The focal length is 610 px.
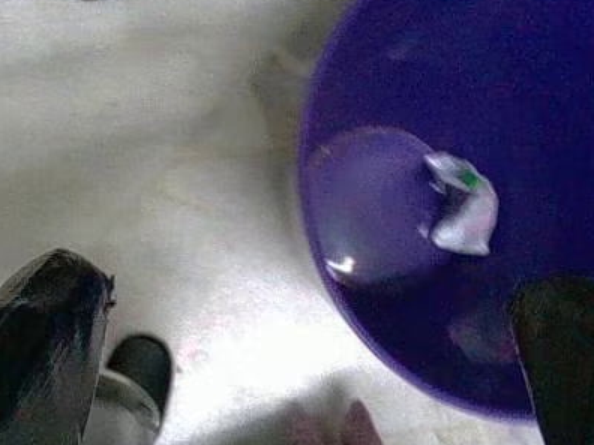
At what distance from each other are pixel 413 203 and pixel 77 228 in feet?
1.089

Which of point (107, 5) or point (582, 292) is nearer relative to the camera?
point (582, 292)

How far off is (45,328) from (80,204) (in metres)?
0.545

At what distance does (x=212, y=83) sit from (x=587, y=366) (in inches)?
22.59

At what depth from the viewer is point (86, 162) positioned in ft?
1.926

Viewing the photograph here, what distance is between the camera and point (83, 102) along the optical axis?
59.0cm

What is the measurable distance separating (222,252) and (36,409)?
21.29 inches

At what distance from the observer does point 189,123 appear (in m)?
0.611

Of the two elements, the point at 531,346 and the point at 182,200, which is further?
the point at 182,200

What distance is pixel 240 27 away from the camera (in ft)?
2.053

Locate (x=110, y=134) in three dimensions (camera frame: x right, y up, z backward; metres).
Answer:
(-0.184, 0.086, -0.594)

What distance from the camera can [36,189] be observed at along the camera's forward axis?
1.886 feet

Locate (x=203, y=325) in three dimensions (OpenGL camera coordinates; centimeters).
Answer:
(-9.4, -10.4, -59.6)

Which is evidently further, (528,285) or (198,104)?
(198,104)

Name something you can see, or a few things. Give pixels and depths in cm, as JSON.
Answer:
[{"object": "crumpled white scrap", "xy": [479, 213], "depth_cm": 56.9}]

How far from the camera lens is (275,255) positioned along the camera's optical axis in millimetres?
614

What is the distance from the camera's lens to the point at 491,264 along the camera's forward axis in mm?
540

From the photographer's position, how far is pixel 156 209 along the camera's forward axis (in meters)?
0.598
